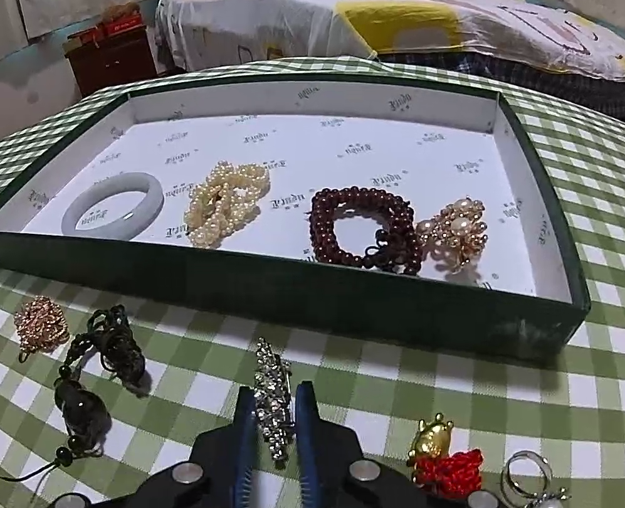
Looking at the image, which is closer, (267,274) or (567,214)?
(267,274)

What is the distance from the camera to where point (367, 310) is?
13.2 centimetres

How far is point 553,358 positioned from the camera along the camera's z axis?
0.130m

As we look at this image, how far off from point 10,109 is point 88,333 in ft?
8.667

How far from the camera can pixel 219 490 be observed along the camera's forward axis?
2.70 inches

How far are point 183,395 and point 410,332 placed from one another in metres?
0.086

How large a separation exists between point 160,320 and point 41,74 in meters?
2.563

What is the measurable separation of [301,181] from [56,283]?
15.2 centimetres

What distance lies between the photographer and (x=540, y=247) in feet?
0.519

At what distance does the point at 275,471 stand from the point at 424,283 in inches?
2.97

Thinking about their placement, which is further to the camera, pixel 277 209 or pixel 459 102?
pixel 459 102

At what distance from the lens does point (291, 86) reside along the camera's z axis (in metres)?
0.289

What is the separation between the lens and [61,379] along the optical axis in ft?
0.407

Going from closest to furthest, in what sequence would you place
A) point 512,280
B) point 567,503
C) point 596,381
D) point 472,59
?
1. point 567,503
2. point 596,381
3. point 512,280
4. point 472,59

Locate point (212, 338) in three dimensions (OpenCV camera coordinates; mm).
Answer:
(-39, 33, 146)

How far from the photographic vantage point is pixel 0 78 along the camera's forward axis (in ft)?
5.322

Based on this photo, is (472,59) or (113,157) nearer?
(113,157)

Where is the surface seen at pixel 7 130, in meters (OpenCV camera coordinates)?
(-1.944, -0.901, 1.846)

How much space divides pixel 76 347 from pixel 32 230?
0.460 feet

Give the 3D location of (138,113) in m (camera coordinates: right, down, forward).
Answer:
(-0.164, -0.142, 0.330)

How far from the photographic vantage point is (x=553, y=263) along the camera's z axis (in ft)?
0.459

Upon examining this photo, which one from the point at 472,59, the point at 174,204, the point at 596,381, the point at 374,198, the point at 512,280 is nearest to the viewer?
the point at 596,381

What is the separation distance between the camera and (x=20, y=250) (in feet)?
0.544
